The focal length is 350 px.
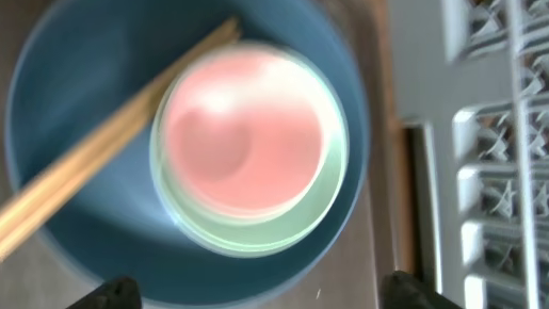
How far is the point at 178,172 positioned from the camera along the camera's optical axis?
0.181 m

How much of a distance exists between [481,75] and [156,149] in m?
0.211

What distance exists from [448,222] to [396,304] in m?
0.214

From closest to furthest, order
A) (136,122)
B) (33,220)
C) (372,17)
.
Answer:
(33,220) → (136,122) → (372,17)

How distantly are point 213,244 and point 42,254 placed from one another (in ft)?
0.353

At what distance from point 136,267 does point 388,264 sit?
7.97 inches

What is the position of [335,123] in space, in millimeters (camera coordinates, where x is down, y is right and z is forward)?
(-20, 38, 221)

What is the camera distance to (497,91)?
22.6 cm

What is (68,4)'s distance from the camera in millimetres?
169

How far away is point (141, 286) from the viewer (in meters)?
0.185

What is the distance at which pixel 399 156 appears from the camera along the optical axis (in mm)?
298

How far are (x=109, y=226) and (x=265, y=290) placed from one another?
103 millimetres

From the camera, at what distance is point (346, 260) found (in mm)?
280

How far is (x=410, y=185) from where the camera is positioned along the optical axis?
301mm

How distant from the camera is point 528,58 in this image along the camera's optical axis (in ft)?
1.158

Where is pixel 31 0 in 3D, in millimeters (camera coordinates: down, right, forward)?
(-93, -146, 203)

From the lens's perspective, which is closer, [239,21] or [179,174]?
[179,174]

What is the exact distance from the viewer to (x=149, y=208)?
0.221 m

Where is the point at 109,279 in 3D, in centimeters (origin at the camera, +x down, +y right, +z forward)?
(6.5, -8.6, 17.4)

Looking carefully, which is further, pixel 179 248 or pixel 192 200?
pixel 179 248

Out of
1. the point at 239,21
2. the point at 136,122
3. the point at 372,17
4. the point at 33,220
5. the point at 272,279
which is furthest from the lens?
the point at 372,17

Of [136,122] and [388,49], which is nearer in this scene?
[136,122]

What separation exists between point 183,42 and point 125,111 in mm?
69
